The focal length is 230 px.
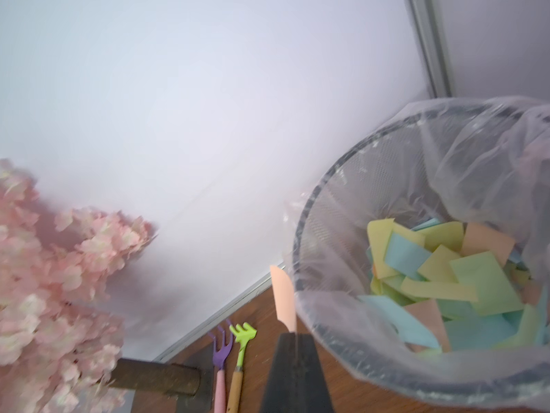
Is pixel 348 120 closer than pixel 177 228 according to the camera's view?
Yes

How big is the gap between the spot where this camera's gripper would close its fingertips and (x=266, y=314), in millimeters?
523

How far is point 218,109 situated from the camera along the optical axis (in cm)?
39.9

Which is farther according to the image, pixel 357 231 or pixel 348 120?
pixel 348 120

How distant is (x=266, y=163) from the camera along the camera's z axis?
468 mm

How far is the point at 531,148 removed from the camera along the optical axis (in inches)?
6.44

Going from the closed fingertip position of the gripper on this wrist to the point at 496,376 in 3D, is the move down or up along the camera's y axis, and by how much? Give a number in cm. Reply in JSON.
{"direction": "down", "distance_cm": 3.2}

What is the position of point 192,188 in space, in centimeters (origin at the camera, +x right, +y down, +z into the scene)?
(-16.3, -3.3, 46.8)

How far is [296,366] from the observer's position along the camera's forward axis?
0.236 feet

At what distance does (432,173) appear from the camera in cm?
26.6

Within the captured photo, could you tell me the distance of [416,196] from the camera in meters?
0.307

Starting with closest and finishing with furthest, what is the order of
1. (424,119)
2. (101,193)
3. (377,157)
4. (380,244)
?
(424,119) → (377,157) → (380,244) → (101,193)

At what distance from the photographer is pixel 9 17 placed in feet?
0.984

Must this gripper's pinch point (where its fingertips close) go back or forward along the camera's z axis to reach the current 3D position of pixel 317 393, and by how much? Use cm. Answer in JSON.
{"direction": "back", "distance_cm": 3.3}

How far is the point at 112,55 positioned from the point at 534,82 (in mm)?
570

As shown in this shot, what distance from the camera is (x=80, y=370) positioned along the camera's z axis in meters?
0.402

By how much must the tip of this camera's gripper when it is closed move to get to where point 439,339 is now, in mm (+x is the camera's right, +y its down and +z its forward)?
(160, 72, 129)

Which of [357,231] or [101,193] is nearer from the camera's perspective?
[357,231]

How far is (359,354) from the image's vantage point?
0.537 ft

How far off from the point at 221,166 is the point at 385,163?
29.6 centimetres

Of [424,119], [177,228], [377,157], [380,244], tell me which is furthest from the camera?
[177,228]

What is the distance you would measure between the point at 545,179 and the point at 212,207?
47.3 centimetres

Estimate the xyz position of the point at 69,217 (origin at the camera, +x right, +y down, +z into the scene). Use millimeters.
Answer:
(-365, 19, 424)

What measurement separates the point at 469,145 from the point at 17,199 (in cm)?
62.3

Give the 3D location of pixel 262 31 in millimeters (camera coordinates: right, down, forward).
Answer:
(-19, -247, 352)

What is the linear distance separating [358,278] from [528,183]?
0.604 ft

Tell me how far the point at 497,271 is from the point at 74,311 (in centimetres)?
63.1
